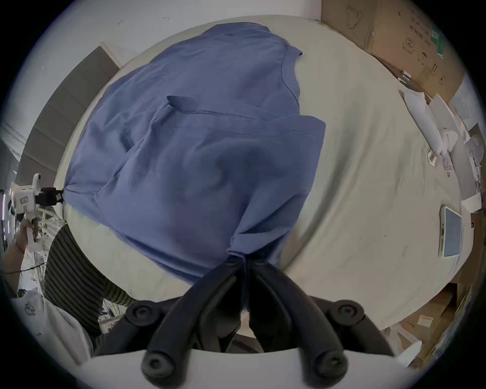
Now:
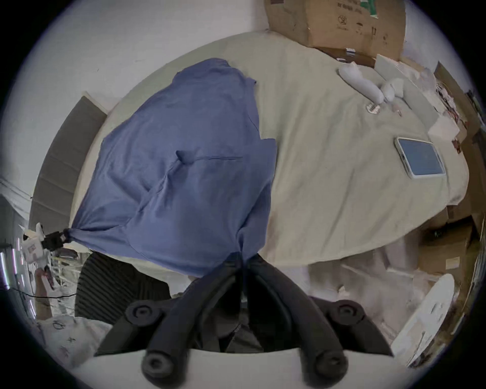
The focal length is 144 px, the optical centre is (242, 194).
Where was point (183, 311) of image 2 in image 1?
on the gripper
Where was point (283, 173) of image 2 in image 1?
[333, 232]
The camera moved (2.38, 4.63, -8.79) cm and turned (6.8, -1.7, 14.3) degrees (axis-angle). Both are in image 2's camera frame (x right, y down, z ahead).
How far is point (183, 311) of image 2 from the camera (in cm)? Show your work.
Same point in image 1: it moves with the camera, so can't triangulate
Depth by eye ≈ 4.4 cm
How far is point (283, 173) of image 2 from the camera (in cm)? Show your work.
Same point in image 1: (333, 232)
Lens distortion: too large to triangulate
Depth by eye ≈ 17.0 cm
